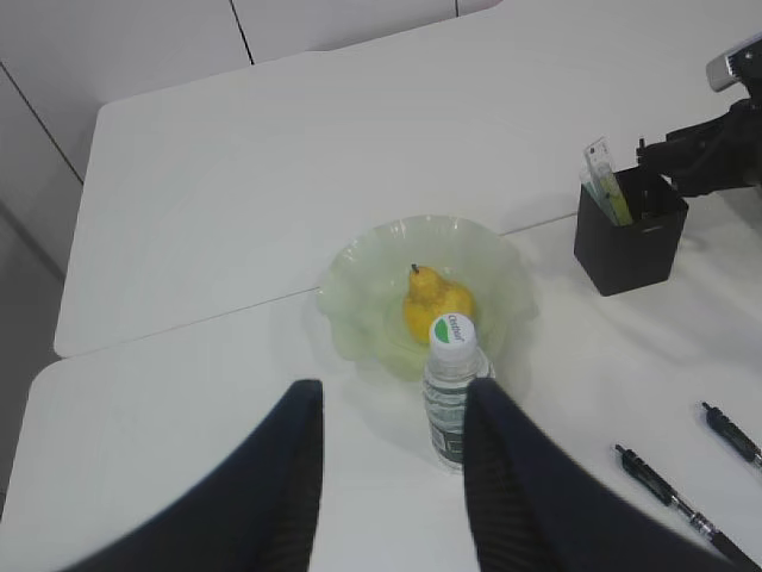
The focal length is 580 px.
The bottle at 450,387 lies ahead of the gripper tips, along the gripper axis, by 26.2 centimeters.
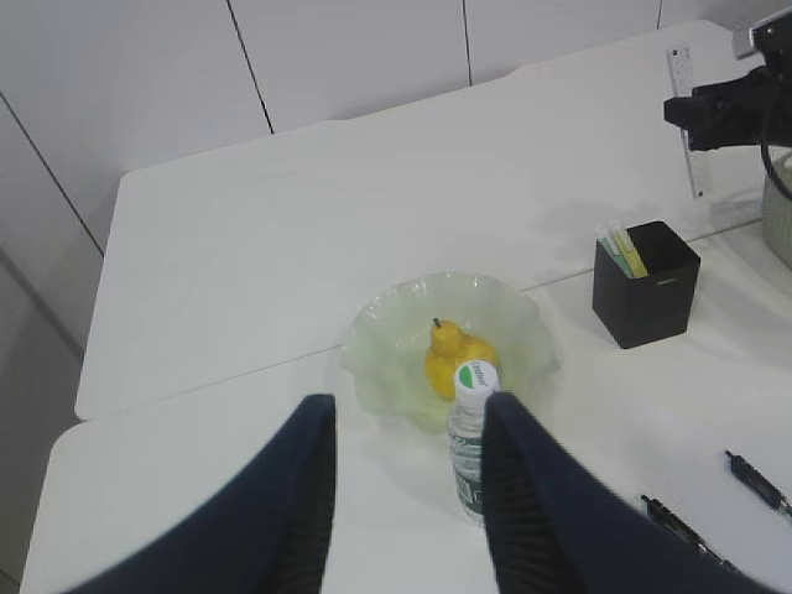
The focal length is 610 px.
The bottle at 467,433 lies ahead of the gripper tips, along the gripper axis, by 28.2 centimeters.
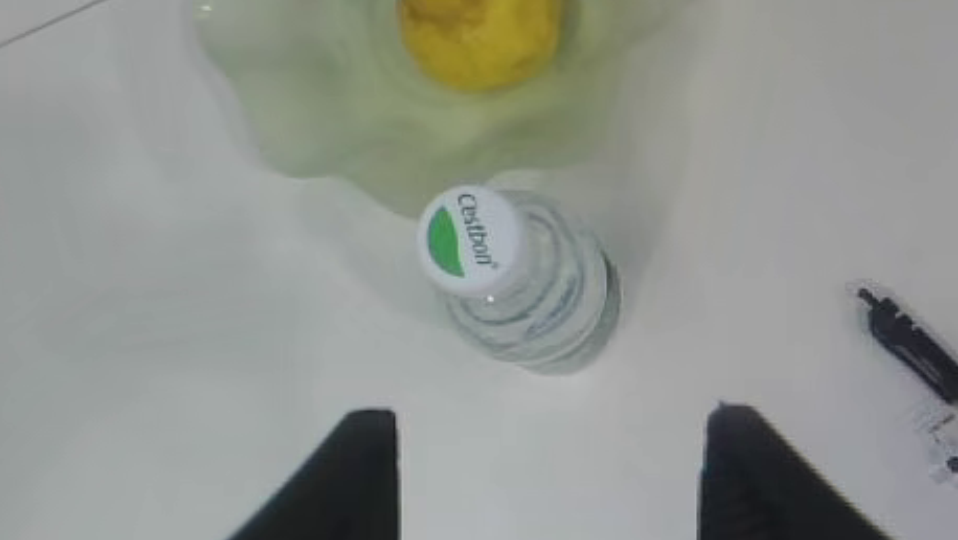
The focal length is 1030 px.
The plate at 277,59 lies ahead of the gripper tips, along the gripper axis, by 36.8 centimeters.
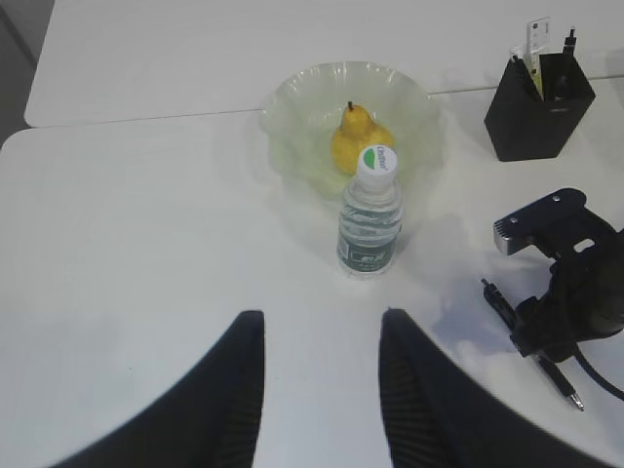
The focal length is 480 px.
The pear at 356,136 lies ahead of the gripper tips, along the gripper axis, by 43.3 centimeters.
